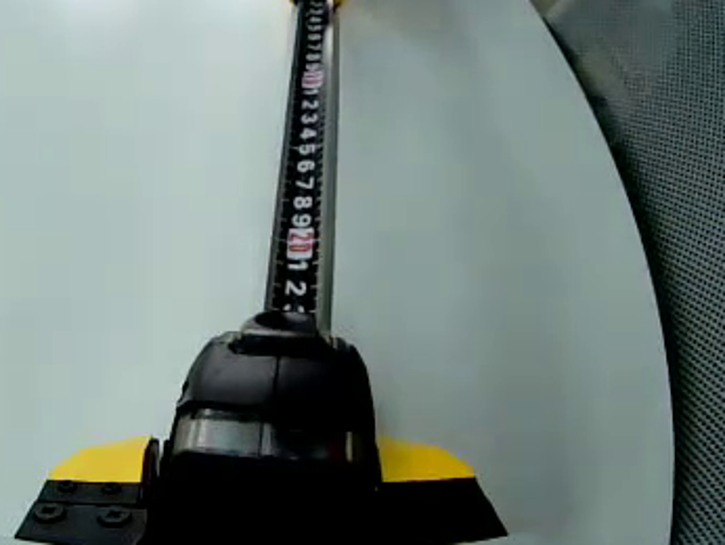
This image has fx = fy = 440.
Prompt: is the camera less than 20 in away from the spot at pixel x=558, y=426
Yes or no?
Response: yes

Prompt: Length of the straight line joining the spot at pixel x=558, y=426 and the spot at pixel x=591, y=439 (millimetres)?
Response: ~20 mm

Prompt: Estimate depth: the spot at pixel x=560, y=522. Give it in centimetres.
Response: ~15.3 cm

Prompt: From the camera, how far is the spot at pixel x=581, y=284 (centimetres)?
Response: ~20.1 cm

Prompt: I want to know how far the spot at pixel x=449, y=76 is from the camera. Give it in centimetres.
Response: ~25.3 cm

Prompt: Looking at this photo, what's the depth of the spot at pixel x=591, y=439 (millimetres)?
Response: ~169 mm

